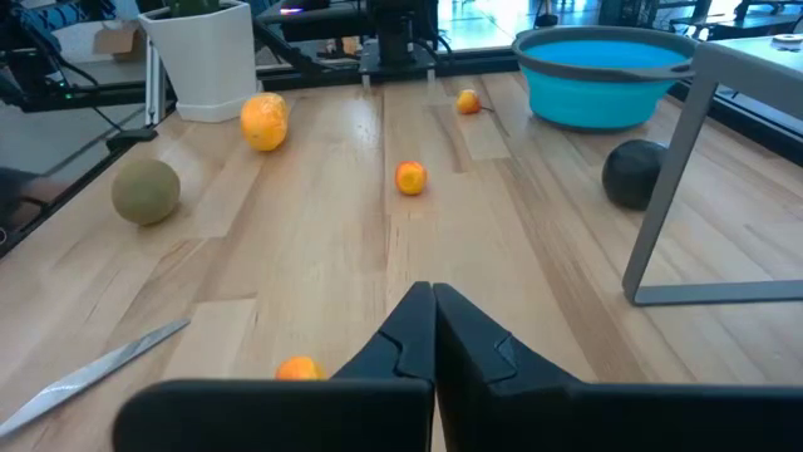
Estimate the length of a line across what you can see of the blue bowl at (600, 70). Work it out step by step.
True span ≈ 15.0 cm
Opposite edges: (526, 77), (679, 77)
Span in pixels = 679 − 526 = 153 px
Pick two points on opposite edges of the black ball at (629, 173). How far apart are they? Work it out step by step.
True span ≈ 5.6 cm
Opposite edges: (619, 205), (641, 139)
Span in pixels = √((641 − 619)² + (205 − 139)²) = 70 px
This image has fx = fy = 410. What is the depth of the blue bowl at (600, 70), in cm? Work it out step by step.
Depth = focal length × true span / span in pixels = 410 × 15.0 / 153 = 40.2 cm
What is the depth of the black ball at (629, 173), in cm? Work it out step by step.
Depth = focal length × true span / span in pixels = 410 × 5.6 / 70 = 32.8 cm
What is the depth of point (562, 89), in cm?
43.3
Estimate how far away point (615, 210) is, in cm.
34.2
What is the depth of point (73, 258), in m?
0.342
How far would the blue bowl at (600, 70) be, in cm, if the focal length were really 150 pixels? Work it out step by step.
Depth = focal length × true span / span in pixels = 150 × 15.0 / 153 = 14.7 cm
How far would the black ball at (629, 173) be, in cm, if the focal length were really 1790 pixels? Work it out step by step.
Depth = focal length × true span / span in pixels = 1790 × 5.6 / 70 = 143.2 cm
